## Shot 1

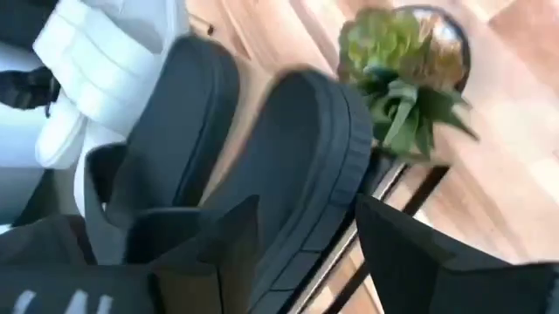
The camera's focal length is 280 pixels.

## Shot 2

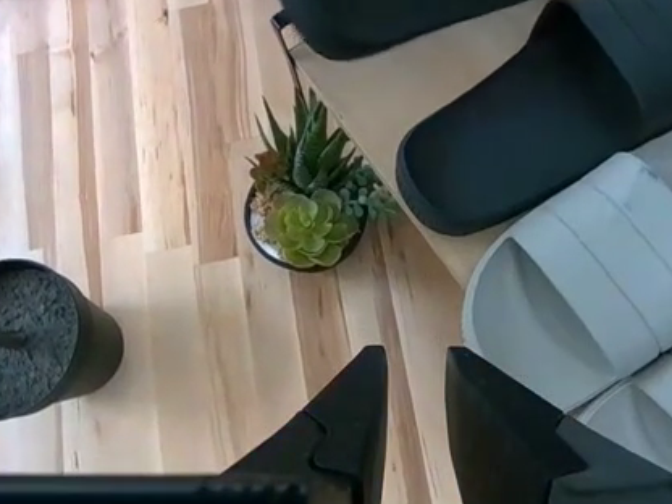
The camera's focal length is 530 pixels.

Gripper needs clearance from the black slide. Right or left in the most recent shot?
Left.
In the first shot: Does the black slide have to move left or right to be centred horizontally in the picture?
Right.
